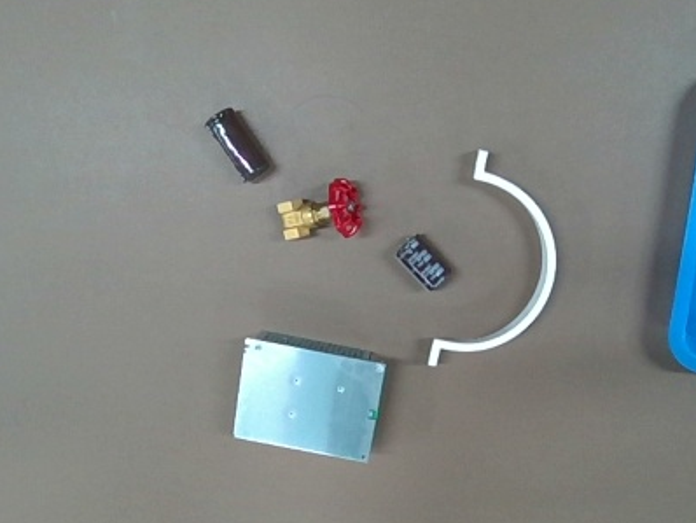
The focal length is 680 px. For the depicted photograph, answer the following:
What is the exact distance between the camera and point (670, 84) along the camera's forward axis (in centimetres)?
59.0

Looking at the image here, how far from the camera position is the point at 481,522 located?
0.651 meters

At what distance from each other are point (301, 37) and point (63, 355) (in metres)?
0.382

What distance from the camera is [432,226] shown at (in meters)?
0.623

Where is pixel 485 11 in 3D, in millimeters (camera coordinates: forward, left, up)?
(597, -118, 214)

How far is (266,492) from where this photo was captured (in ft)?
2.195

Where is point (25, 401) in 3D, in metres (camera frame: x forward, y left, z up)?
(0.682, 0.326, -0.142)

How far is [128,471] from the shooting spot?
681mm

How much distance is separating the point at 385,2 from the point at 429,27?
0.043 m

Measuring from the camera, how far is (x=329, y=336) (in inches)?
25.37

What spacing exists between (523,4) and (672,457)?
438mm

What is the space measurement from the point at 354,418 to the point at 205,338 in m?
0.165

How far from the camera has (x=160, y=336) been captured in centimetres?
66.1

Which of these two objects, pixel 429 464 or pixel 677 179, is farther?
pixel 429 464

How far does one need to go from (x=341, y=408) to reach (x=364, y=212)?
0.181m

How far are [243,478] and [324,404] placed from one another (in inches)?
5.20

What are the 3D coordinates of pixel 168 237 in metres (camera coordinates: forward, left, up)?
(0.648, 0.169, 0.022)

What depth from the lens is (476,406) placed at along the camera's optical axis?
2.095 feet

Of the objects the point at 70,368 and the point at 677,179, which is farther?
the point at 70,368

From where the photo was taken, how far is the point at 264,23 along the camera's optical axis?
0.617 metres
